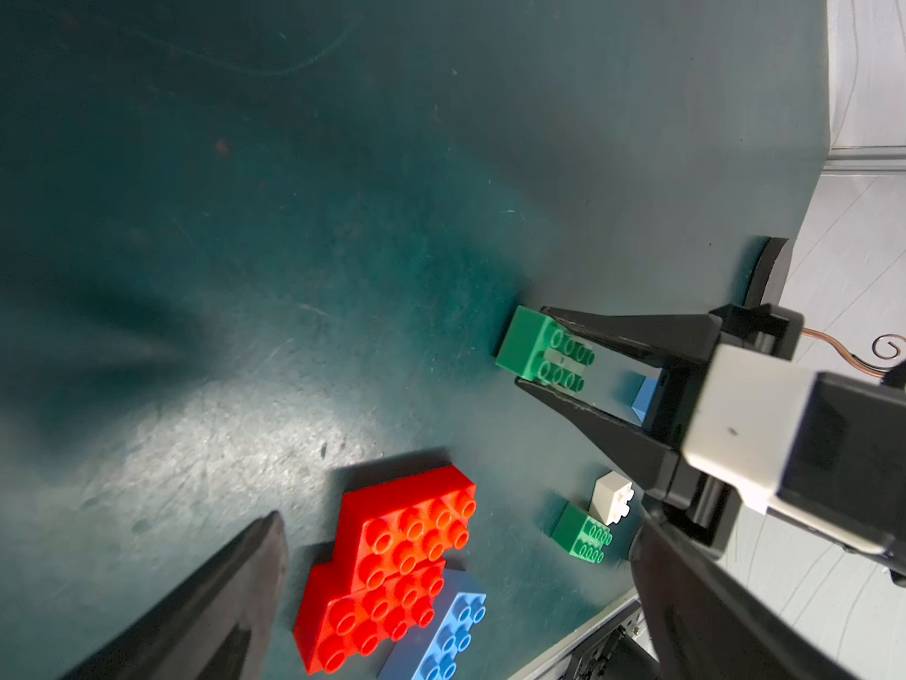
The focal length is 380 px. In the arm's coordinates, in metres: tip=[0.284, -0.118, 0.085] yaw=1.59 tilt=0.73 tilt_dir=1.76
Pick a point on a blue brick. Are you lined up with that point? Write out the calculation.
Blue brick: pixel (424, 653)
Where the gripper would land if lowered vertically: (336, 416)
Error right in the image ≈ 0.024 m
Error up in the image ≈ -0.138 m
Image right, in the arm's axes = (cos(yaw), sin(yaw)) = (cos(1.59), sin(1.59)) = (-0.019, 1.000)
Image up, in the arm's axes = (-sin(yaw), cos(yaw)) = (-1.000, -0.019)
Move = error right × image right + error up × image up = 0.024 × (-0.019, 1.000) + (-0.138) × (-1.000, -0.019) = (0.138, 0.027) m
New position = tip + move = (0.284, -0.118) + (0.138, 0.027) = (0.422, -0.091) m
Distance to move = √(0.138² + 0.027²) = 0.141 m
Lined up (within 0.02 m)? 0.141 ≥ 0.02, so no
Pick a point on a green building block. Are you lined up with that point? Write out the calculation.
Green building block: pixel (579, 532)
Where the gripper would land if lowered vertically: (336, 416)
Error right in the image ≈ 0.169 m
Error up in the image ≈ -0.160 m
Image right, in the arm's axes = (cos(yaw), sin(yaw)) = (cos(1.59), sin(1.59)) = (-0.019, 1.000)
Image up, in the arm's axes = (-sin(yaw), cos(yaw)) = (-1.000, -0.019)
Move = error right × image right + error up × image up = 0.169 × (-0.019, 1.000) + (-0.160) × (-1.000, -0.019) = (0.157, 0.172) m
New position = tip + move = (0.284, -0.118) + (0.157, 0.172) = (0.441, 0.054) m
Distance to move = √(0.157² + 0.172²) = 0.233 m
Lined up (within 0.02 m)? 0.233 ≥ 0.02, so no
